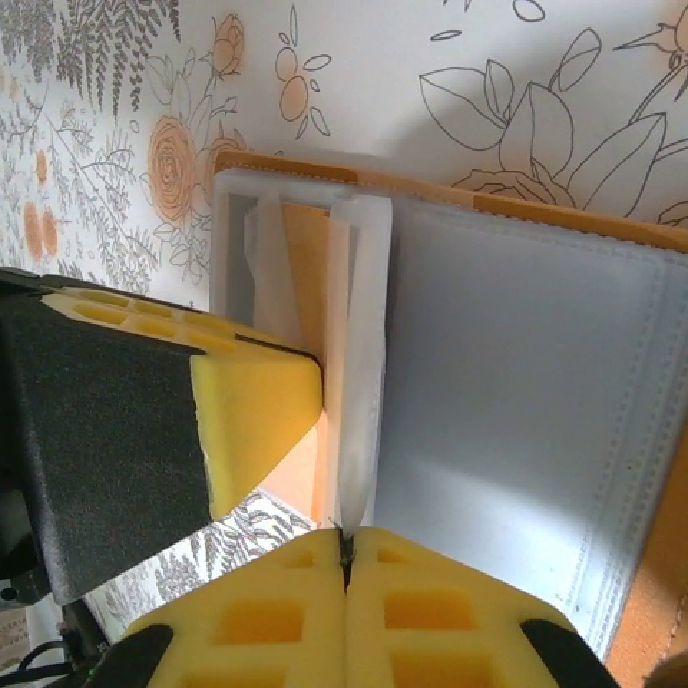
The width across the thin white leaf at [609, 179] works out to 0.010 metres.
